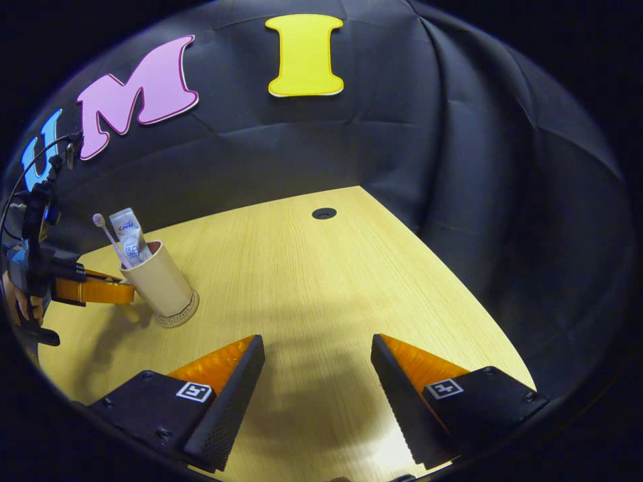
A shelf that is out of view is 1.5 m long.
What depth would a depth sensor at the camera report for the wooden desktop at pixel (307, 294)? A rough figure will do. 281 mm
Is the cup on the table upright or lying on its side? The cup is standing upright.
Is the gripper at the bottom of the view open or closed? It is open.
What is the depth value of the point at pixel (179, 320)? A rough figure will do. 242 mm
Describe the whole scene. A pale wooden tabletop stands in front of dark draped fabric with big colourful letters on it. On the left, a cream cup holds a toothbrush and a tube, with another orange and black gripper beside it. Two black and orange gripper jaws reach in from the bottom of the view.
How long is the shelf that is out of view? 1.5 m
